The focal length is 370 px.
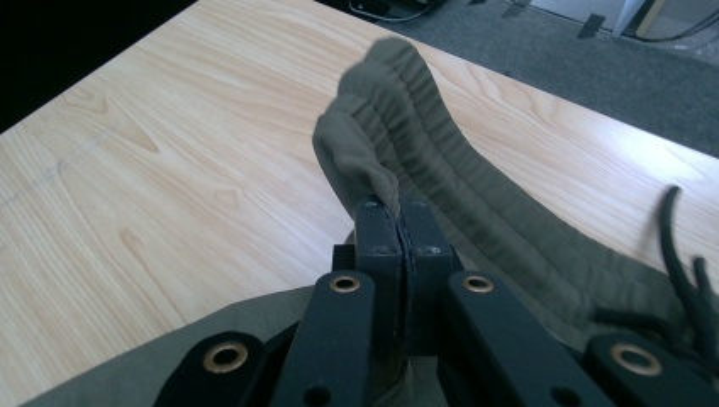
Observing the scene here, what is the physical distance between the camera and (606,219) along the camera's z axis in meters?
0.204

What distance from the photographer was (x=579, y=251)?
188 millimetres

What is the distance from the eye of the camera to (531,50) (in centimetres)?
118.1

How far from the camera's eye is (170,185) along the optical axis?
24.8cm

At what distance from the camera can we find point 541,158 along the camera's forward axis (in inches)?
8.97

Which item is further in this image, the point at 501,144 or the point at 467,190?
the point at 501,144

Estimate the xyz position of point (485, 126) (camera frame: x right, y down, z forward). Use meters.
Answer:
(0.084, -0.051, 0.245)

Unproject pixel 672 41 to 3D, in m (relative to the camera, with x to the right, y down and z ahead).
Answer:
(0.966, -0.498, 1.129)

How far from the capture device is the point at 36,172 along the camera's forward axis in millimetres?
268

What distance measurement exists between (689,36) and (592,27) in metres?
0.265

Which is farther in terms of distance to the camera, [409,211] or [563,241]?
[563,241]

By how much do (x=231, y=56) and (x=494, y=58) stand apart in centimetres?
107.8

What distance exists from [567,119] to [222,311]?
241 mm

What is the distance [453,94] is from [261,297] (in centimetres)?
18.7

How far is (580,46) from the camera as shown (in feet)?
3.826

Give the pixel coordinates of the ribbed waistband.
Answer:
(399,102)

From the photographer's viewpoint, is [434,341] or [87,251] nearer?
[434,341]

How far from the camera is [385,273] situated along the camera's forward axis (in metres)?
0.080
